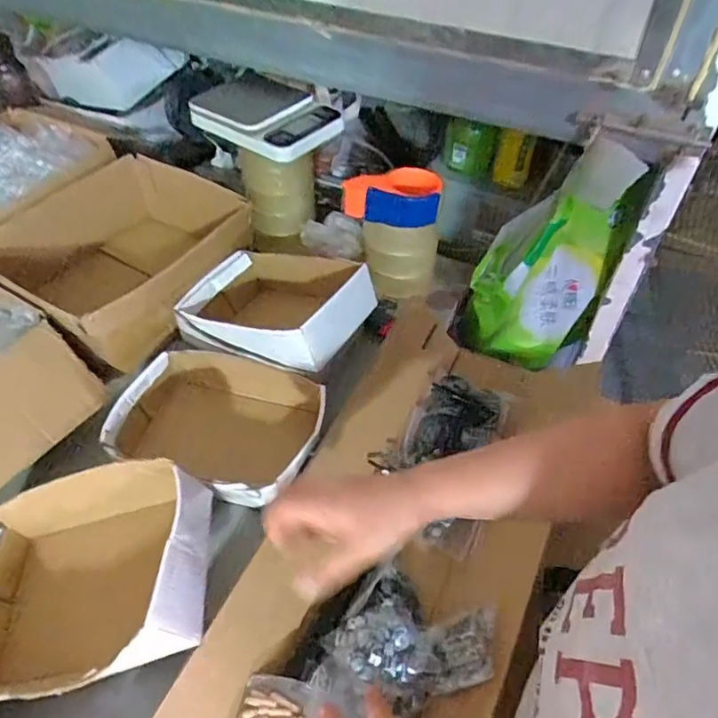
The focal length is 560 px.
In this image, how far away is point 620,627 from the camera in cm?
30.2

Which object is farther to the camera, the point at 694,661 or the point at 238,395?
the point at 238,395

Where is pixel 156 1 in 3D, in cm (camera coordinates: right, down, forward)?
(-34.1, -60.4, 93.8)

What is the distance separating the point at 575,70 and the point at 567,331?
0.390 m

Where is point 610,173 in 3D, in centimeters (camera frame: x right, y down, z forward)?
(32.8, -24.2, 72.6)

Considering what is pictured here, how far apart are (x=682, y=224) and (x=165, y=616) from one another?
29.94 inches

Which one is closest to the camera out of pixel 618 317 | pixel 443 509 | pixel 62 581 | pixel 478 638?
pixel 443 509

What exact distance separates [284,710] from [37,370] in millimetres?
467

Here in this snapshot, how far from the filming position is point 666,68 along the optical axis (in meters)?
0.600

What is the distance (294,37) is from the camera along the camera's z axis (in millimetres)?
836

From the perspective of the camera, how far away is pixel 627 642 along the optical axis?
0.960 feet

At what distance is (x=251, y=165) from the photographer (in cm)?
87.3

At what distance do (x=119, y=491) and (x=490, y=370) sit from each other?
51.7 cm

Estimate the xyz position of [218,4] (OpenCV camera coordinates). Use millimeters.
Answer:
(-222, -558, 875)

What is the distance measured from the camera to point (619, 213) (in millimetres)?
742

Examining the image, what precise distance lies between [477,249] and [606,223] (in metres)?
0.336

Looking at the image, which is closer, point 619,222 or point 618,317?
point 619,222

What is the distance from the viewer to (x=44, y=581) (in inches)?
22.03

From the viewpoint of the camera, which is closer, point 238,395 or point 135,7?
point 238,395

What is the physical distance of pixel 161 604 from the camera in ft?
1.516

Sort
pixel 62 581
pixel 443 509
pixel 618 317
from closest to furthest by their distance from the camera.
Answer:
pixel 443 509
pixel 62 581
pixel 618 317

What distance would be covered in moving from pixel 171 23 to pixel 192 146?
264 mm

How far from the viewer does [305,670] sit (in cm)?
53.6
